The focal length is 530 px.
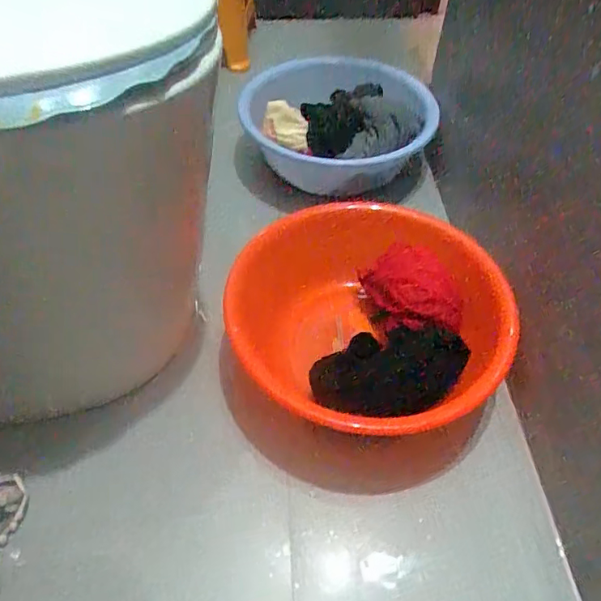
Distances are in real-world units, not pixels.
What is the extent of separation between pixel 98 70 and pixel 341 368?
16.27 inches

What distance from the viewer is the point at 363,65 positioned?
101.4 centimetres

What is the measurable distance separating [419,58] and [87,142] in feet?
3.627

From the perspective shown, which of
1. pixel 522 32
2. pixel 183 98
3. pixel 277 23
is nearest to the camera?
pixel 183 98

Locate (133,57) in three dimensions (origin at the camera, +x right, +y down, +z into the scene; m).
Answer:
(-0.120, -0.174, 0.378)

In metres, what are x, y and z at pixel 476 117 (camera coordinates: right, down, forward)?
(0.295, -0.305, 0.882)

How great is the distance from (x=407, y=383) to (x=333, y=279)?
207 millimetres

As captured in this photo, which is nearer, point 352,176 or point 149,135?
point 149,135

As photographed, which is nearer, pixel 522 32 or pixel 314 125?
pixel 522 32

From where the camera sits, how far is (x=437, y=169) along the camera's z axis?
935mm

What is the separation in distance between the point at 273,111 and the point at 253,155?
9.0 cm

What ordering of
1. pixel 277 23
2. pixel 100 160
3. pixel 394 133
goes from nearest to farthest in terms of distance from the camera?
1. pixel 100 160
2. pixel 394 133
3. pixel 277 23

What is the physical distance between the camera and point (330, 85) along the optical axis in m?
1.035

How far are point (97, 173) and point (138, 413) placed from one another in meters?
0.302

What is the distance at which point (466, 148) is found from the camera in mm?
936

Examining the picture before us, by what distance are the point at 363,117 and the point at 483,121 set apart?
0.200m

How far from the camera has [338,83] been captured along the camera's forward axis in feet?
3.385

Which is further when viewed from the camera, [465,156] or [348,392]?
[465,156]

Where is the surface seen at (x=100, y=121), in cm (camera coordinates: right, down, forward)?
(-16.4, -14.6, 43.1)

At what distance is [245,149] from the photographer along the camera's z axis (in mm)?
855

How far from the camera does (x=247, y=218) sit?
0.909m

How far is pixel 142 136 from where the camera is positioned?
1.548 ft

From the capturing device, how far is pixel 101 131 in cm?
44.4
